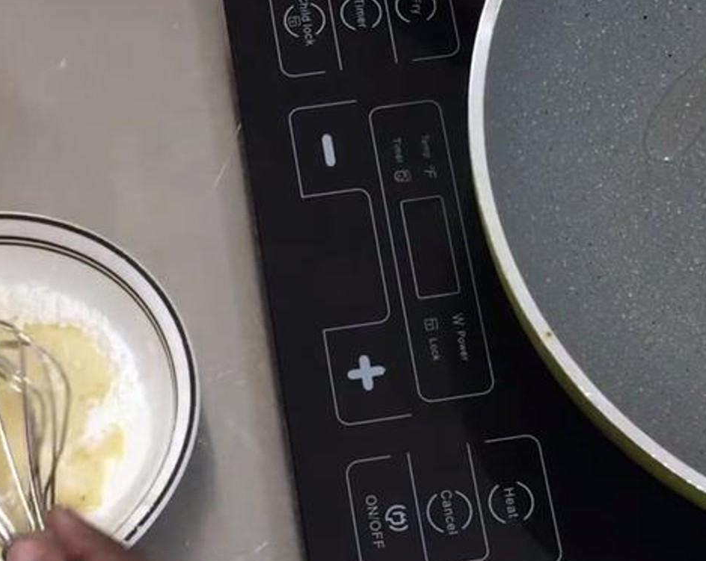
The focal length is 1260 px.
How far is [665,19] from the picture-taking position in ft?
2.16

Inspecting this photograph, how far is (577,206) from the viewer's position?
0.62 meters

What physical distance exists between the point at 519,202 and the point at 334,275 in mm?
97

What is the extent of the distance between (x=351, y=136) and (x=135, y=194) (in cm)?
11

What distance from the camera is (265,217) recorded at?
1.94 feet

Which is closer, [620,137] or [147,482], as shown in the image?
[147,482]

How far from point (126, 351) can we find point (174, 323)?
0.11 ft

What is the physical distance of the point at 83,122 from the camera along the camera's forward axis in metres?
0.61

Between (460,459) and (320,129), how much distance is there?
171 mm

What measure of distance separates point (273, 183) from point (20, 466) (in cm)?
17

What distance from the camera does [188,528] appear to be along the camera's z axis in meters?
0.56

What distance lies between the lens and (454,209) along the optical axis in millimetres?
599

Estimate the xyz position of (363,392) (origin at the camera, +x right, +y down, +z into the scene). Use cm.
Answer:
(0, 5, 57)

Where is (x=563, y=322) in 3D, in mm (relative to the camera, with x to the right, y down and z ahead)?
(99, 20, 593)

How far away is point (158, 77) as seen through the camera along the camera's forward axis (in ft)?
2.05

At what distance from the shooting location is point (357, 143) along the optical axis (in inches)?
23.9

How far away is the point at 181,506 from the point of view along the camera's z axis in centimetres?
56

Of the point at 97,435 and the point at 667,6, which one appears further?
the point at 667,6

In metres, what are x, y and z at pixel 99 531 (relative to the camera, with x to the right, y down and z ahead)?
(-0.09, 0.09, 0.47)

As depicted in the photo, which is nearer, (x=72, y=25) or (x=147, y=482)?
(x=147, y=482)

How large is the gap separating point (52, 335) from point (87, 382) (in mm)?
27
